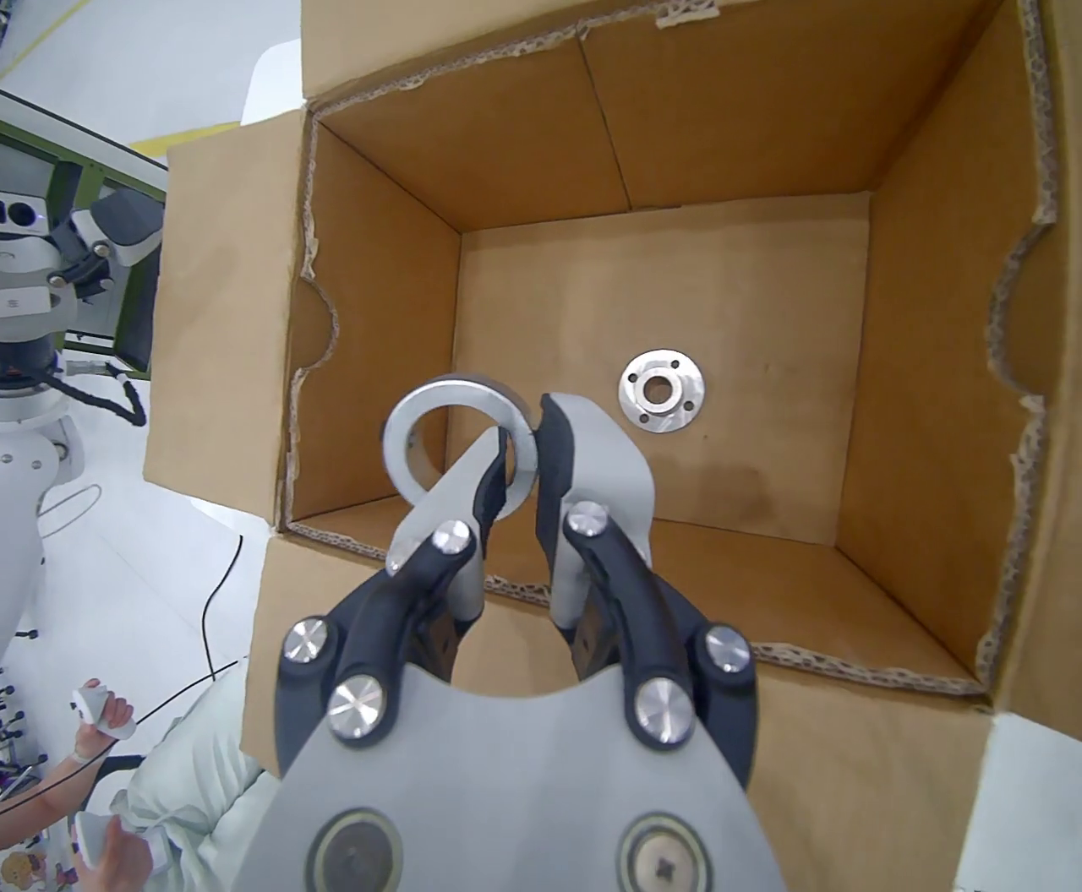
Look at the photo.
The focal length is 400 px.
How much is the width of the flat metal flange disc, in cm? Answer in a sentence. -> The breadth of the flat metal flange disc is about 6 cm.
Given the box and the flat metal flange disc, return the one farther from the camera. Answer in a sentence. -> Of the box and the flat metal flange disc, the one farther from the camera is the flat metal flange disc.
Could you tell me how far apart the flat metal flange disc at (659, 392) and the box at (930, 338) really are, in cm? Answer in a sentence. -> The 3D distance between the flat metal flange disc and the box comes to 15 cm.
